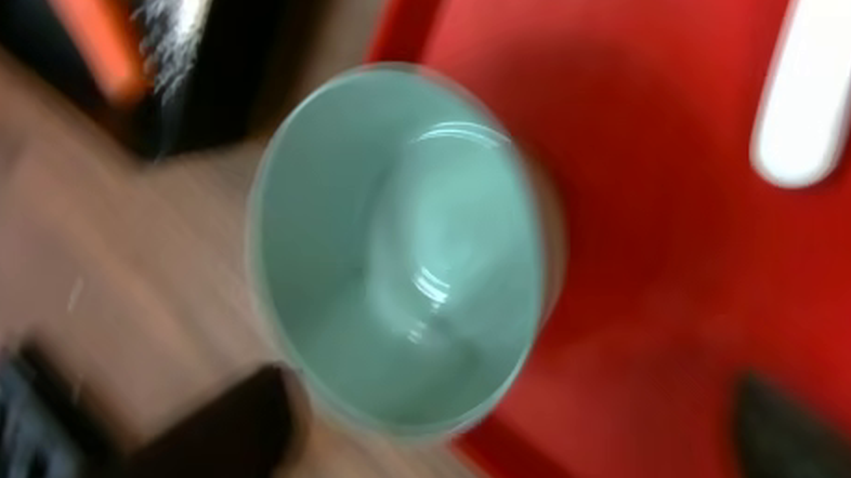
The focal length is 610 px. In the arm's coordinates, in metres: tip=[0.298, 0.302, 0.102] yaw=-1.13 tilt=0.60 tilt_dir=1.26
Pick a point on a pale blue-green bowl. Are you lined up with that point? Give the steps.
Pale blue-green bowl: at (404, 248)
Spot straight below the gripper: (660, 269)
Error right in the picture ≈ -0.094 m
Error up in the picture ≈ 0.001 m
Picture right, in the arm's axes = (cos(yaw), sin(yaw)) = (cos(-1.13), sin(-1.13)) = (0.427, -0.904)
Picture up, in the arm's axes = (-sin(yaw), cos(yaw)) = (0.904, 0.427)
Move = error right · picture right + error up · picture up = -0.094 · (0.427, -0.904) + 0.001 · (0.904, 0.427) = (-0.039, 0.085) m
Goal = tip + move = (0.298, 0.302) + (-0.039, 0.085) = (0.259, 0.387) m
Length of the move = √((-0.039)² + 0.085²) = 0.094 m
Lined up (within 0.02 m)? 0.094 ≥ 0.02, so no
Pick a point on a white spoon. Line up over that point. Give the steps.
White spoon: at (827, 25)
Spot straight below the gripper: (660, 269)
Error right in the picture ≈ 0.046 m
Error up in the picture ≈ 0.071 m
Picture right, in the arm's axes = (cos(yaw), sin(yaw)) = (cos(-1.13), sin(-1.13)) = (0.427, -0.904)
Picture up, in the arm's axes = (-sin(yaw), cos(yaw)) = (0.904, 0.427)
Move = error right · picture right + error up · picture up = 0.046 · (0.427, -0.904) + 0.071 · (0.904, 0.427) = (0.084, -0.011) m
Goal = tip + move = (0.298, 0.302) + (0.084, -0.011) = (0.382, 0.291) m
Length of the move = √(0.084² + (-0.011)²) = 0.085 m
Lined up before moving (within 0.02 m)? 0.085 ≥ 0.02, so no
